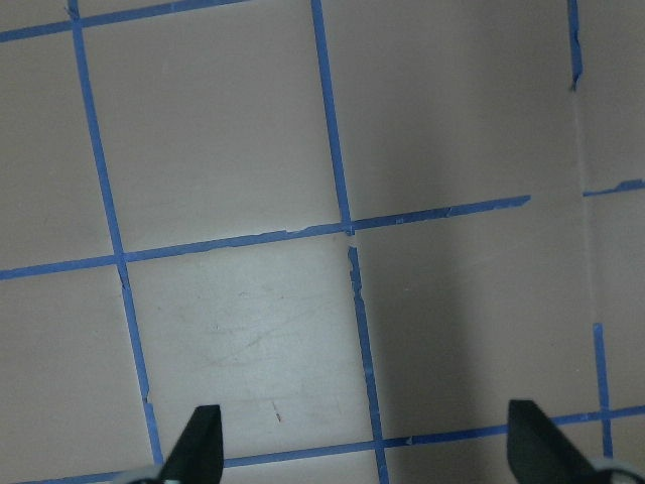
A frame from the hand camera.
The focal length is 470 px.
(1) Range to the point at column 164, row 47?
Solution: About 468 mm.
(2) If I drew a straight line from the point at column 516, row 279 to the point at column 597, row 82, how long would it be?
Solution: About 210 mm.
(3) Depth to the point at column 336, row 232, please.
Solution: About 483 mm.
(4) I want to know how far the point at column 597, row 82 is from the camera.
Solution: About 460 mm.
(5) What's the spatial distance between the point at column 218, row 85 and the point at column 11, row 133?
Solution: About 221 mm.
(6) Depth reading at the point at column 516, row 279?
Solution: About 483 mm.
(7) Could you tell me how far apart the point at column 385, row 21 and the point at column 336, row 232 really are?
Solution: About 213 mm.
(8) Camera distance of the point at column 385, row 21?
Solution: About 459 mm.
